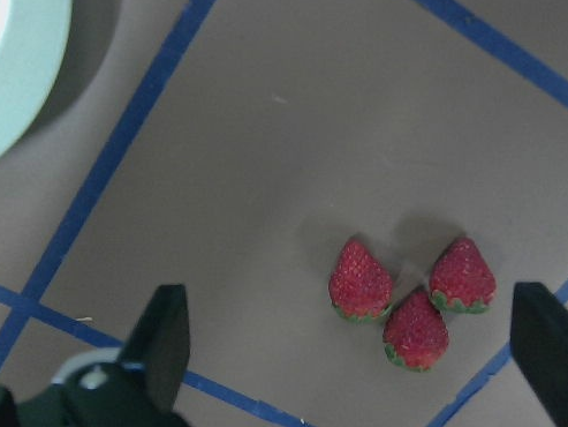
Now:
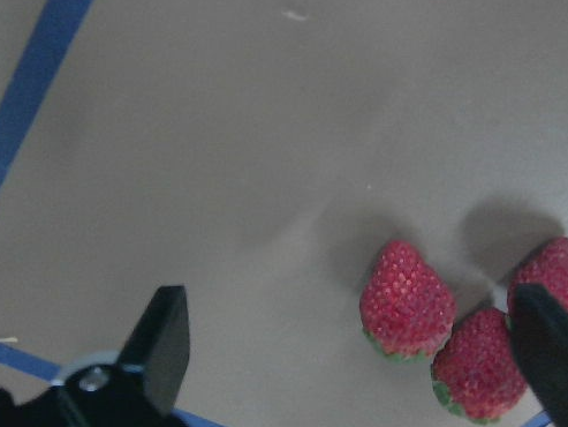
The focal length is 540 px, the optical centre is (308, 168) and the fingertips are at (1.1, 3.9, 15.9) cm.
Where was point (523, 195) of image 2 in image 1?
[435, 210]
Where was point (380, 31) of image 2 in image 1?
[333, 107]
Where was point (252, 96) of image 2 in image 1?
[255, 147]
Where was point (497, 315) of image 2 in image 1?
[424, 294]
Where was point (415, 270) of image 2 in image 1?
[363, 259]
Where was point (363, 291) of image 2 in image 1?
[331, 275]
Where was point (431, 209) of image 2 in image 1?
[373, 219]
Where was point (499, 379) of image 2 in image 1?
[425, 335]
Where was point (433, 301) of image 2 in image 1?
[375, 278]
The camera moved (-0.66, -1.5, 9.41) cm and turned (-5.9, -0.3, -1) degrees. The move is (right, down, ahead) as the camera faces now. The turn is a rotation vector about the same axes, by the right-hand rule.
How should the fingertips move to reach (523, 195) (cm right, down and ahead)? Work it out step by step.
Match in image 1: (435, 210)
Lens distortion: small
Without the rotation = (435, 210) rotated by (5.9, 0.3, 1) degrees = (437, 157)
Parallax in x = 437 − 523 = -86 px
Pixels from centre = 437 − 308 = 129 px
Depth = (focal length × move right − pixels from centre × move ahead) ÷ parallax = (540 × (-0.66) − 129 × 9.41) ÷ (-86) = (-356.4 − 1213.89) ÷ (-86) = -1570.29 ÷ (-86) = 18.3 cm
Right of the camera = (x − centre x) × depth ÷ focal length = (523 − 308) × 18.3 ÷ 540 = 7.3 cm
Down from the camera = (y − centre y) × depth ÷ focal length = (195 − 168) × 18.3 ÷ 540 = 0.9 cm
From the fingertips = (right, down, depth) − fingertips = (7.3, 0.9, 18.3) − (1.1, 3.9, 15.9) = (6.2, -3.0, 2.4) cm
If I closed now, would that point be between the fingertips? no
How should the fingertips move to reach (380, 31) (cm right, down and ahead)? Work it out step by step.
Match in image 1: (333, 107)
Lens distortion: small
Without the rotation = (333, 107) rotated by (5.9, 0.3, 1) degrees = (338, 50)
Parallax in x = 338 − 380 = -42 px
Pixels from centre = 338 − 308 = 30 px
Depth = (focal length × move right − pixels from centre × move ahead) ÷ parallax = (540 × (-0.66) − 30 × 9.41) ÷ (-42) = (-356.4 − 282.3) ÷ (-42) = -638.7 ÷ (-42) = 15.2 cm
Right of the camera = (x − centre x) × depth ÷ focal length = (380 − 308) × 15.2 ÷ 540 = 2.0 cm
Down from the camera = (y − centre y) × depth ÷ focal length = (31 − 168) × 15.2 ÷ 540 = -3.9 cm
From the fingertips = (right, down, depth) − fingertips = (2.0, -3.9, 15.2) − (1.1, 3.9, 15.9) = (0.9, -7.8, -0.7) cm
If I closed now, would that point be between the fingertips? no
